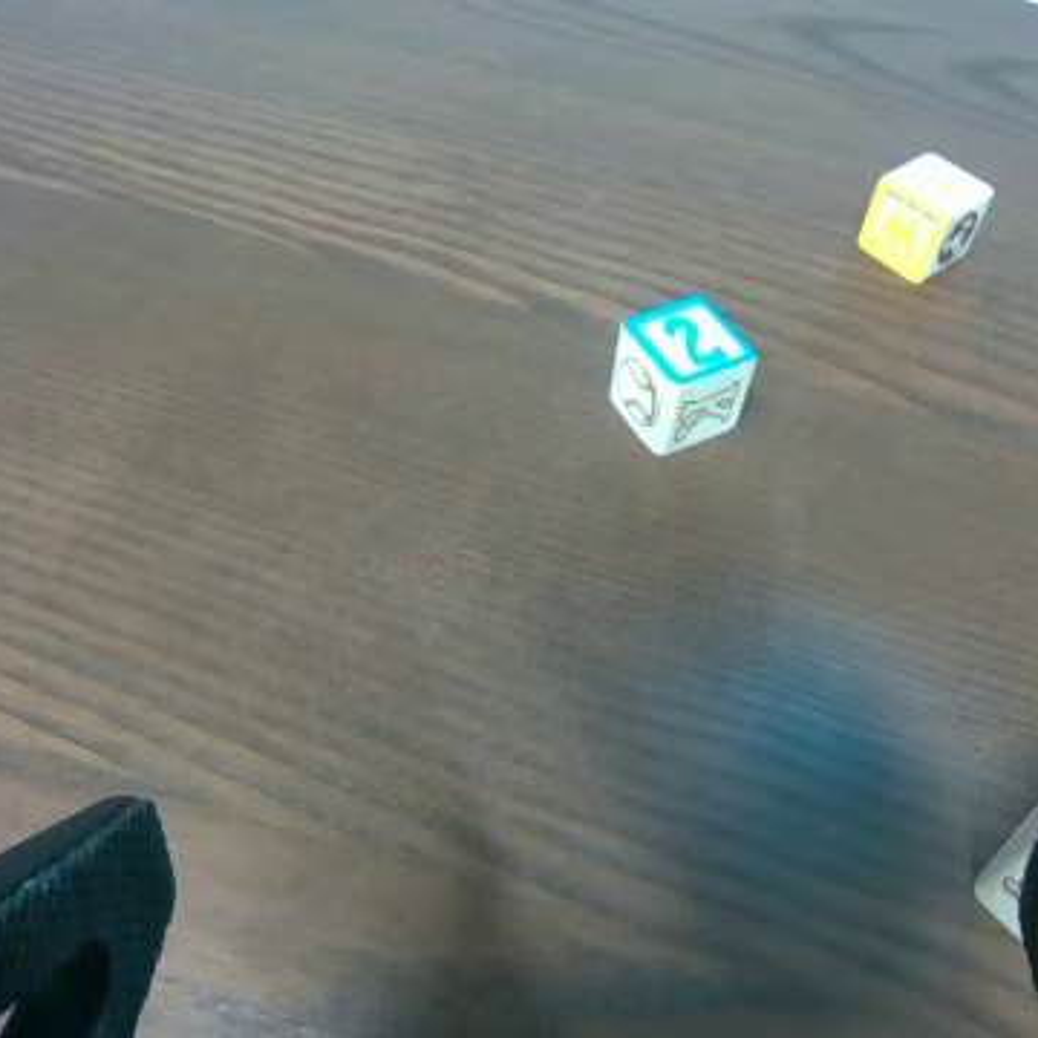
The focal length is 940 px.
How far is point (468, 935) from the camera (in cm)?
19.3
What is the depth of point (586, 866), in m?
0.204
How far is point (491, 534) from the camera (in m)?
0.255
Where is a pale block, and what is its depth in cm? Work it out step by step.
Pixel: (681, 350)
Endpoints: (611, 400), (751, 346)
Apparent span = √((751 - 611)² + (400 - 346)²) = 150 px
Actual span ≈ 4.4 cm
Depth = focal length · actual span / apparent span = 940 · 4.4 / 150 = 27.6 cm
